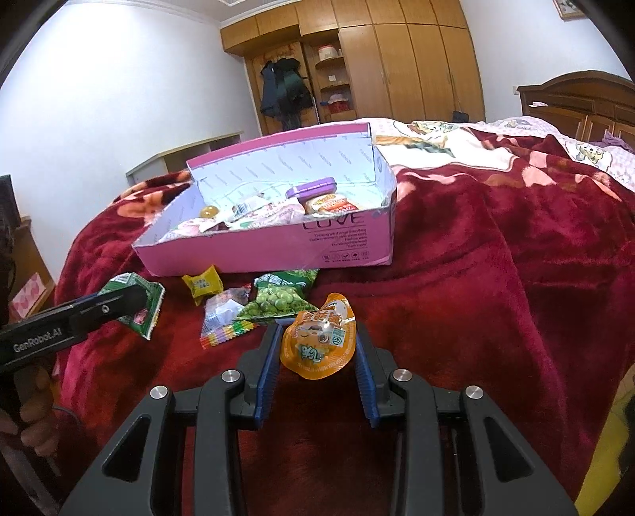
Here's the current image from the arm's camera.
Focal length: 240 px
Operator: How far is the orange jelly pouch near 319,341 from me, looking through this camera (mm)? Roughly is fine.
Robot: 107 millimeters
Operator: Given the green packet near 148,301 and point 410,338, return the one closer to the camera.
Robot: point 410,338
Operator: Give me the range from the camera to point 256,318. Report lengths in mm. Roughly is fine.
Robot: 154 millimeters
Operator: Depth to point 359,438, please. Report lengths in mm. Roughly is fine.
Robot: 93 millimeters
Operator: What distance separates point 284,82 from the camera (mm)? Roughly is fine.
Robot: 2500 millimeters
Operator: does the camera sit more than 160 millimeters from point 443,382
True or false?
Robot: false
